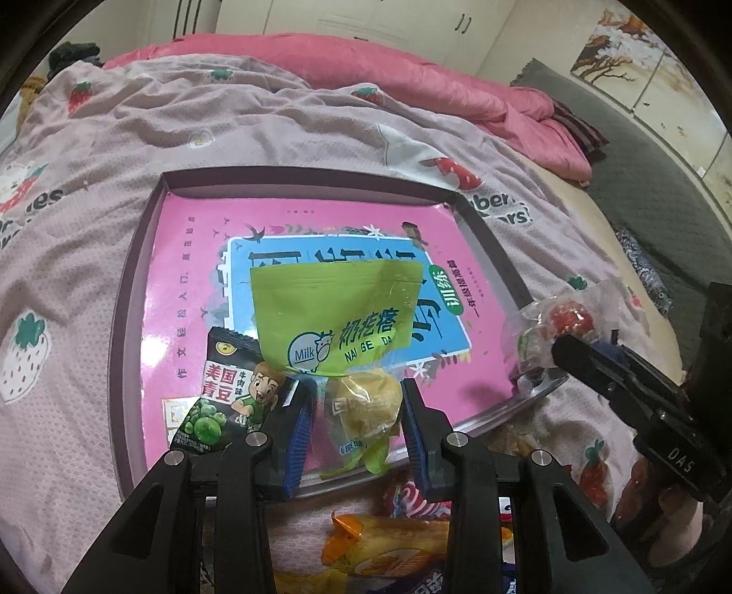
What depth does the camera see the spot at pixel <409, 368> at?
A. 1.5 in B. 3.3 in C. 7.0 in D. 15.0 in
C
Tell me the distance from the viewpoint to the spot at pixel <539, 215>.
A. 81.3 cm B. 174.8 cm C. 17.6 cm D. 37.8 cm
D
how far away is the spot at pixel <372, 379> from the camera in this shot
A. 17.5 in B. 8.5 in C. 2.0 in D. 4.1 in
D
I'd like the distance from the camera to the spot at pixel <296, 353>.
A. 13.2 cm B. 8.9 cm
B
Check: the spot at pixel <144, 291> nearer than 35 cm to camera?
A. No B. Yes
B
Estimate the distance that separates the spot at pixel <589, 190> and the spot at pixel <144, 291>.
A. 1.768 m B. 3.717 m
A
